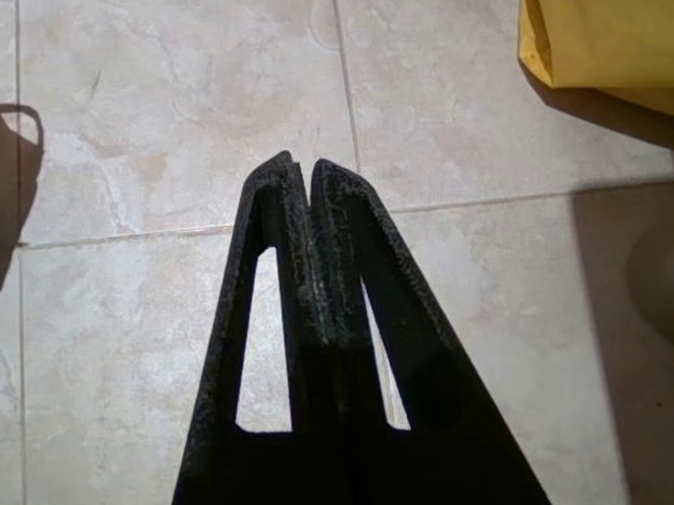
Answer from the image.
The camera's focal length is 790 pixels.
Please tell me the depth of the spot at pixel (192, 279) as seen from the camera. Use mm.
About 679 mm.
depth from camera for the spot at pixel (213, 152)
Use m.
About 0.705 m.
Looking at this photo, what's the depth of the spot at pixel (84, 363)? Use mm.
About 658 mm.
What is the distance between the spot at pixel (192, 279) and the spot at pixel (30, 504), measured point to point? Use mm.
About 227 mm.
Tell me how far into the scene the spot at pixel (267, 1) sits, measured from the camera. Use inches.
About 29.2 in.
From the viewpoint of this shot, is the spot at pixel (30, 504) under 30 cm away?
No.
